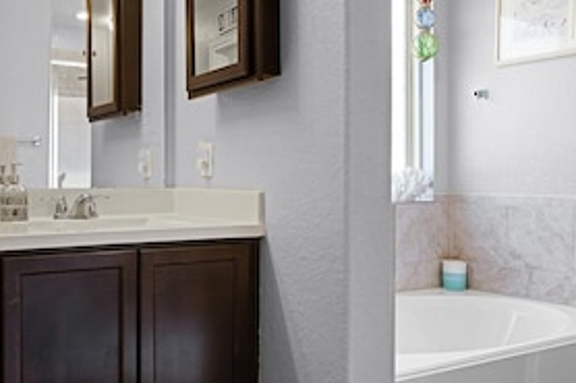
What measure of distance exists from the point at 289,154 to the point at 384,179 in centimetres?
28

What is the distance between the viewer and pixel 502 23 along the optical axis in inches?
132

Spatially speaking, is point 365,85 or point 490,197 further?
point 490,197

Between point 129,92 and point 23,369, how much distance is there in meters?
1.13

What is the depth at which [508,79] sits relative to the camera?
11.0ft

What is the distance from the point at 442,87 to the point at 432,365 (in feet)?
6.36

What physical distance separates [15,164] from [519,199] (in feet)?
7.65

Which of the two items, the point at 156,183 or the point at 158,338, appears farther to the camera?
the point at 156,183

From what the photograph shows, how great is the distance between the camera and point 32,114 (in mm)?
2051

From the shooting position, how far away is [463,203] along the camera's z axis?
354cm

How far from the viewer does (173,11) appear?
2.35m

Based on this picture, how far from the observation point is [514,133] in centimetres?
331

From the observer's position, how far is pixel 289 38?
190 centimetres

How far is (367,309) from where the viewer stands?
1.75 m

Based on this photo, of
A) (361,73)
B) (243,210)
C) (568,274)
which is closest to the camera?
(361,73)

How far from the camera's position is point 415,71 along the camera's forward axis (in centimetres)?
355

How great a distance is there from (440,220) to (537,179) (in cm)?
52

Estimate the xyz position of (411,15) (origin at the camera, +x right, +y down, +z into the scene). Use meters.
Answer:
(0.62, -0.92, 3.53)

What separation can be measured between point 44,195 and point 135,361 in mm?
701

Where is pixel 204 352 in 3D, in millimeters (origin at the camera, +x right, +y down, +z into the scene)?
(-250, 472, 1888)

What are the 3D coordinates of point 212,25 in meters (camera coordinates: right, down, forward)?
(-0.25, -0.54, 2.10)

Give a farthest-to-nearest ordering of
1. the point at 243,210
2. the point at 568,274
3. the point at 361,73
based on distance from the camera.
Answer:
the point at 568,274
the point at 243,210
the point at 361,73

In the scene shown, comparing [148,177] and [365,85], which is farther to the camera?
[148,177]
